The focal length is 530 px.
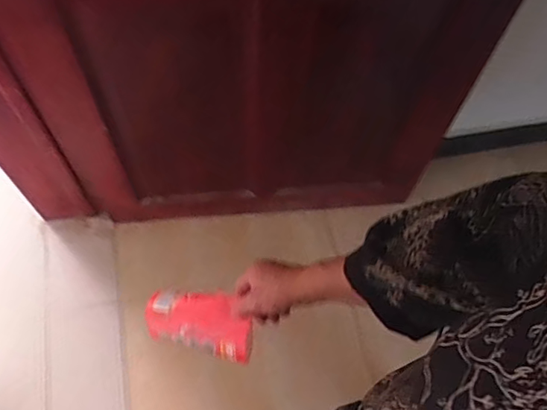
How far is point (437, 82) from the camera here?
4.687ft

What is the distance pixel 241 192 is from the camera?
4.570ft

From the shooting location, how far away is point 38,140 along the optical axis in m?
1.132

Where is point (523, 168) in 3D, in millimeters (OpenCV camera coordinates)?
(915, -135, 1958)

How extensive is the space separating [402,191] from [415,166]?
0.191 metres

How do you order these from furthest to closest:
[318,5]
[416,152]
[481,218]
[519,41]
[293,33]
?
1. [416,152]
2. [519,41]
3. [293,33]
4. [318,5]
5. [481,218]

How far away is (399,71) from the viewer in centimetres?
134.8

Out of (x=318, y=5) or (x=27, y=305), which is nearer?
(x=318, y=5)

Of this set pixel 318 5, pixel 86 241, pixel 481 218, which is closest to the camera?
pixel 481 218

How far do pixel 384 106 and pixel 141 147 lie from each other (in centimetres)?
67.4

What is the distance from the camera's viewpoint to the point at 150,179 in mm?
1364

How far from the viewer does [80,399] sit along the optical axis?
136.1 cm

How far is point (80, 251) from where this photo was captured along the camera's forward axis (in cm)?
144.1

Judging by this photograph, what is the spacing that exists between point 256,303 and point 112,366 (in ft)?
2.969

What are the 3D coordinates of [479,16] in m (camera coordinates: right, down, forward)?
(0.453, -0.413, 1.175)

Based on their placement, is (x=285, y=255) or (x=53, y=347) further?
(x=285, y=255)

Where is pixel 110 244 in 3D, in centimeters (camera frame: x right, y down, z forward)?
(-44.5, 10.9, 146.2)

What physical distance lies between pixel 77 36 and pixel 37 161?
0.427 metres

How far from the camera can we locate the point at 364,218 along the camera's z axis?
1.582m

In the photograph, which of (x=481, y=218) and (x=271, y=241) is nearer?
(x=481, y=218)

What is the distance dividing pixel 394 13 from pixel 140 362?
3.300ft

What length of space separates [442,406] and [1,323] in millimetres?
1340

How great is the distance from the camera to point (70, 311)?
1395 millimetres
